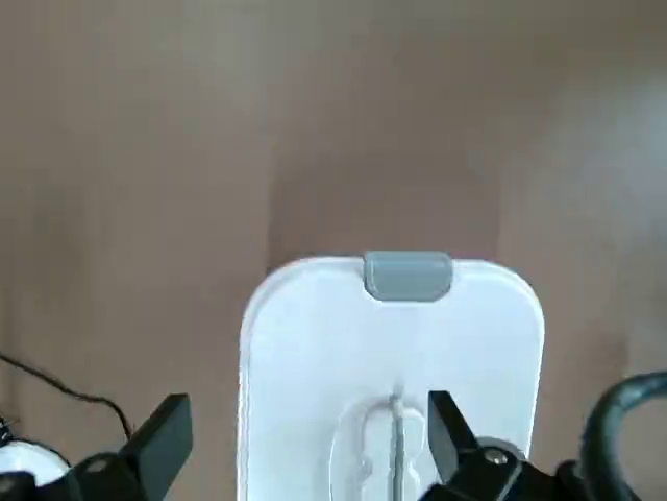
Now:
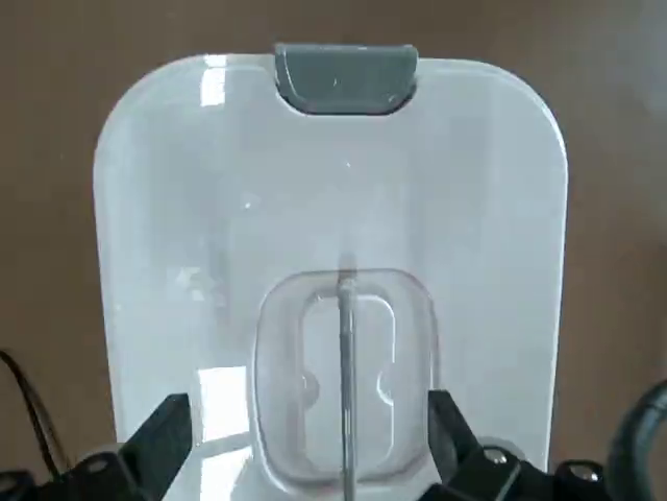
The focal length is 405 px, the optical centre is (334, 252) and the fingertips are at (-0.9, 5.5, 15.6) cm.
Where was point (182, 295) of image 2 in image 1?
[293, 411]
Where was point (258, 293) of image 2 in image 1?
[340, 408]
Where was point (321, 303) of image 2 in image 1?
[379, 414]
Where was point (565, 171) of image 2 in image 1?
[541, 336]
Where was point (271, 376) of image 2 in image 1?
[341, 460]
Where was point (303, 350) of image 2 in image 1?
[364, 443]
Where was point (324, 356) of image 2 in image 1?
[377, 447]
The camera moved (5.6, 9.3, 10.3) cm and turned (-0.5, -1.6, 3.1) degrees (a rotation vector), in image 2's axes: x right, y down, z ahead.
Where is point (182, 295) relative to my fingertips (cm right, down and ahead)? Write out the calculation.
In image 1: (293, 411)
Lens distortion: small
Corrected for the turn = (293, 411) rotated by (0.5, 1.6, -3.1) degrees = (313, 408)
Disparity in x = 313 − 182 = 131 px
Pixels from centre = 313 − 334 = -21 px
Depth = (focal length × move right − pixels from centre × move ahead) ÷ disparity = (405 × 5.6 − (-21) × 10.3) ÷ 131 = (2268 − (-216.3)) ÷ 131 = 2484.3 ÷ 131 = 19.0 cm
Right of the camera = (x − centre x) × depth ÷ focal length = (182 − 334) × 19.0 ÷ 405 = -7.1 cm
Down from the camera = (y − centre y) × depth ÷ focal length = (295 − 252) × 19.0 ÷ 405 = 2.0 cm
Offset = (right, down, depth) − fingertips = (-7.1, 2.0, 19.0) − (-0.9, 5.5, 15.6) = (-6.2, -3.5, 3.4) cm
Would the fingertips close on that exact spot? no
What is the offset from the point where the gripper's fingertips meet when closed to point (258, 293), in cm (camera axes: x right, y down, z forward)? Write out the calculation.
In image 1: (340, 408)
Lens distortion: small
Corrected for the turn = (340, 408) rotated by (0.5, 1.6, -3.1) degrees = (360, 403)
Disparity in y = 403 − 293 = 110 px
Pixels from centre = 403 − 252 = 151 px
Depth = (focal length × move down − pixels from centre × move ahead) ÷ disparity = (405 × 9.3 − 151 × 10.3) ÷ 110 = (3766.5 − 1555.3) ÷ 110 = 2211.2 ÷ 110 = 20.1 cm
Right of the camera = (x − centre x) × depth ÷ focal length = (258 − 334) × 20.1 ÷ 405 = -3.8 cm
Down from the camera = (y − centre y) × depth ÷ focal length = (293 − 252) × 20.1 ÷ 405 = 2.0 cm
Offset = (right, down, depth) − fingertips = (-3.8, 2.0, 20.1) − (-0.9, 5.5, 15.6) = (-2.9, -3.5, 4.5) cm
Would the fingertips close on that exact spot? no
